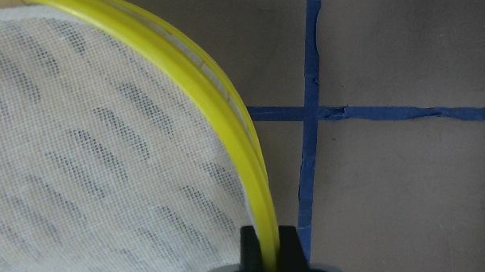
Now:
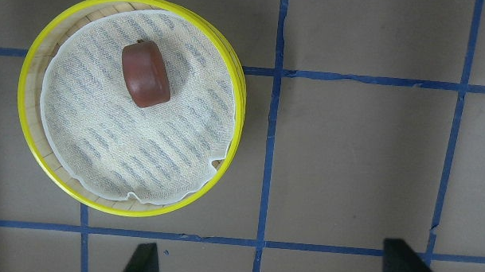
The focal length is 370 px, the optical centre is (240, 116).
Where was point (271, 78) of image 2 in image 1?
[300, 124]
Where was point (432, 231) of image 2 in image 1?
out of view
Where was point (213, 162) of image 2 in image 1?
out of view
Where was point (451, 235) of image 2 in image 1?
out of view
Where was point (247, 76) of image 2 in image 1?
[258, 126]
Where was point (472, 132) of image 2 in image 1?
out of view
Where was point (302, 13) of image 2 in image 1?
[349, 2]
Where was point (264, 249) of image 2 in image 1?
out of view
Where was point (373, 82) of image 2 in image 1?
[478, 117]
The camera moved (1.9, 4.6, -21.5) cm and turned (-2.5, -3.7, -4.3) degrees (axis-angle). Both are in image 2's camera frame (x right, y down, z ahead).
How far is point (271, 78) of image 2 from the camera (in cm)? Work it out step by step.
Same point in image 1: (300, 124)
Lens distortion: small
Without the rotation = (300, 124) rotated by (2.5, 3.7, 4.3) degrees = (325, 113)
Disparity in x = 325 − 271 = 54 px
Pixels from centre = 325 − 240 = 85 px
Depth = (focal length × move right − pixels from centre × move ahead) / disparity = (370 × 1.9 − 85 × (-21.5)) / 54 = (703 − (-1827.5)) / 54 = 2530.5 / 54 = 46.9 cm
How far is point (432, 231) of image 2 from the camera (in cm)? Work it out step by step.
Same point in image 1: out of view, so can't triangulate
Depth ≈ 50.9 cm
